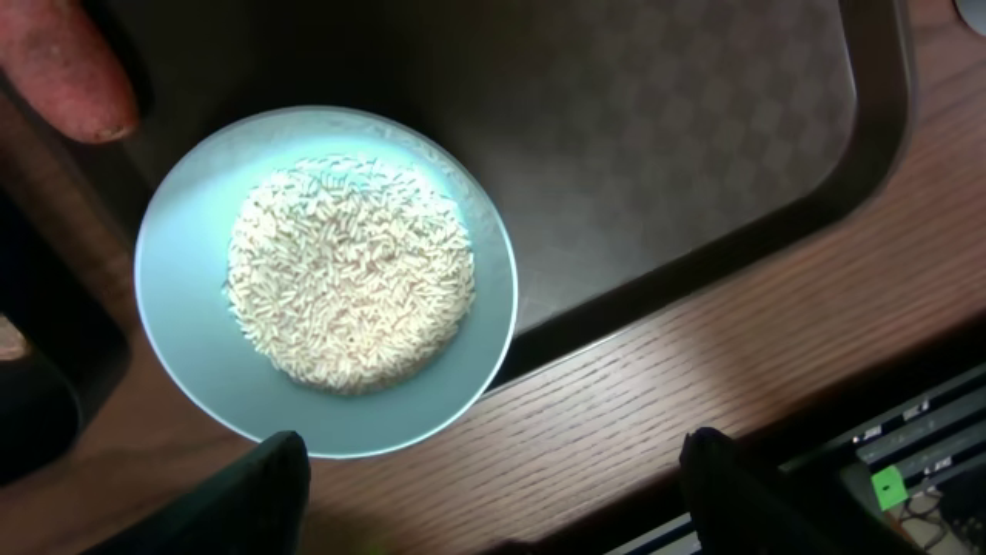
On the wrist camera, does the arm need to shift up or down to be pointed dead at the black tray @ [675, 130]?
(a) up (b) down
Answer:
a
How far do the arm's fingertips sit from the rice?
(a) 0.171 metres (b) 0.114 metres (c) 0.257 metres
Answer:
b
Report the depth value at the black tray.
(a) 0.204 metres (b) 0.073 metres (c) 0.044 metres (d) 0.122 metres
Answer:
a
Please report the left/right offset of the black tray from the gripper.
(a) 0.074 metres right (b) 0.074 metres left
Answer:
a
